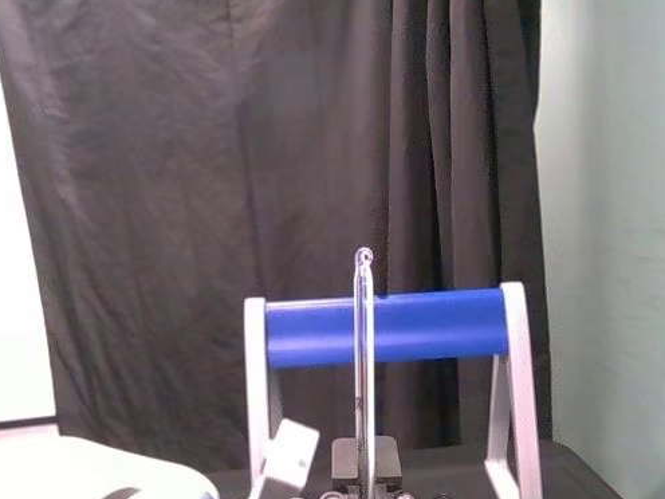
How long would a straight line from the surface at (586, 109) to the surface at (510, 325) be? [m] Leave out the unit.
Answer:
0.753
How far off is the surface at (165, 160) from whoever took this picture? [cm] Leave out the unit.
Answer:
131.4
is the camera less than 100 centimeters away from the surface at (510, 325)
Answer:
Yep
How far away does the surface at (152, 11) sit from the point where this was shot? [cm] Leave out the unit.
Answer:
127.6
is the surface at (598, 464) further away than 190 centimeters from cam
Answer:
Nope
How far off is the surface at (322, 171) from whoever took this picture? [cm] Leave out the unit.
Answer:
123.2
